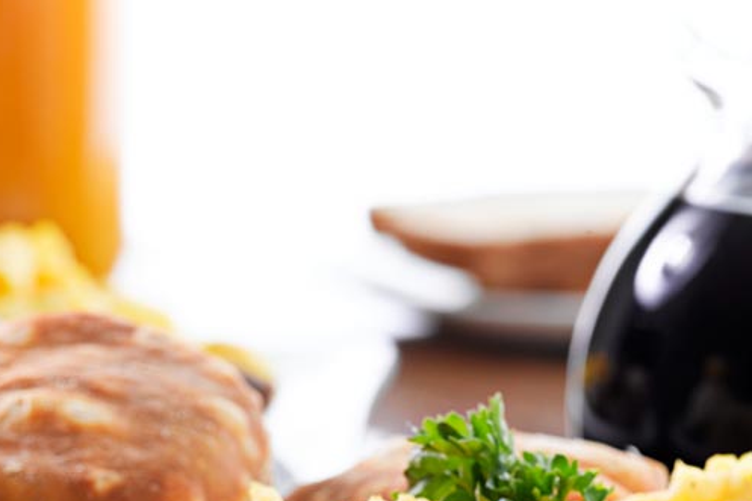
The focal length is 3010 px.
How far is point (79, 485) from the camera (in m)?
0.51
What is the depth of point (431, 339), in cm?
90.3
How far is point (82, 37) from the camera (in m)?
1.01
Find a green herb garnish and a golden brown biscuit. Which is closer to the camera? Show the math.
Green herb garnish: at (494, 468), depth ≈ 46.7 cm
Golden brown biscuit: at (38, 456), depth ≈ 52.2 cm
Comparison: 46.7 < 52.2
Closer to the camera: green herb garnish
